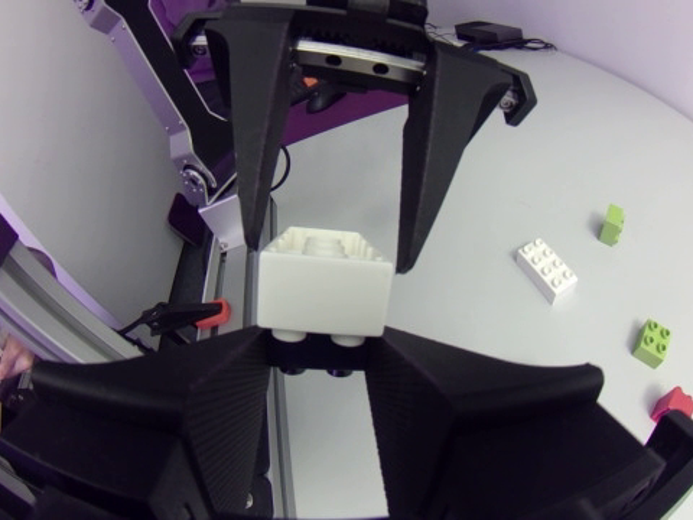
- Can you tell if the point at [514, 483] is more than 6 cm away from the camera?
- No
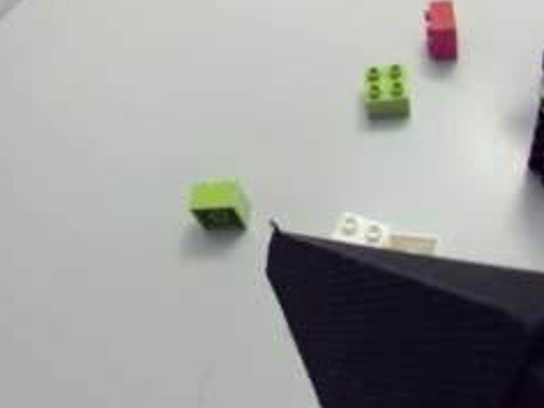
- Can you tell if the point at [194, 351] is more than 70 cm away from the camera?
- No
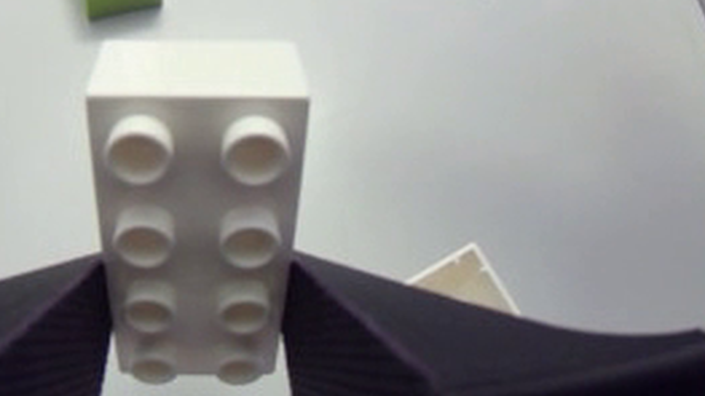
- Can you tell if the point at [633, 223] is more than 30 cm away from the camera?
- No
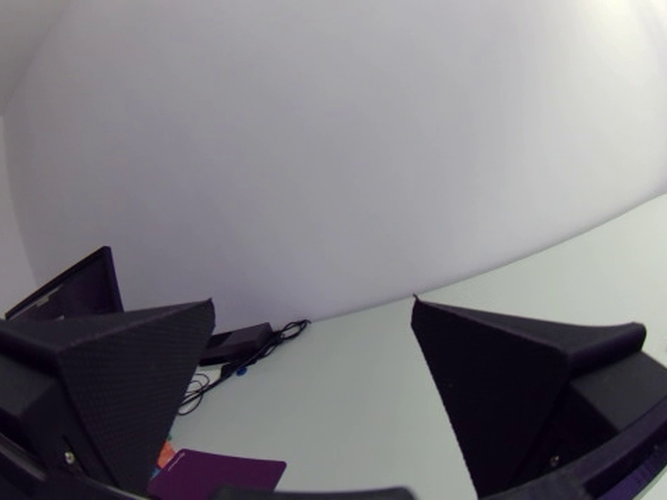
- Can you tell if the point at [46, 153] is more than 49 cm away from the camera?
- Yes
